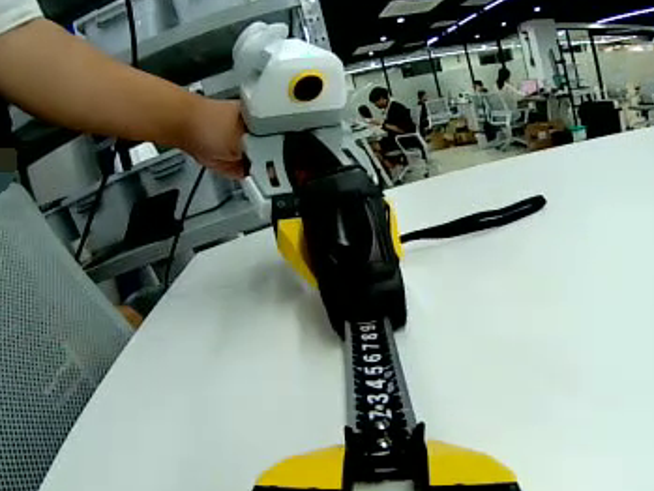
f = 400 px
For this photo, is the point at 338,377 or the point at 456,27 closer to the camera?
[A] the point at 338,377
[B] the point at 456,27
[A] the point at 338,377
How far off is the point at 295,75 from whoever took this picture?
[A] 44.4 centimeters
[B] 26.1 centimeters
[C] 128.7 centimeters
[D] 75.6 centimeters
[B] 26.1 centimeters
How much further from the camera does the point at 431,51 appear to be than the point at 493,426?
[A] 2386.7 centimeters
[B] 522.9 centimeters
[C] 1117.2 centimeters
[B] 522.9 centimeters
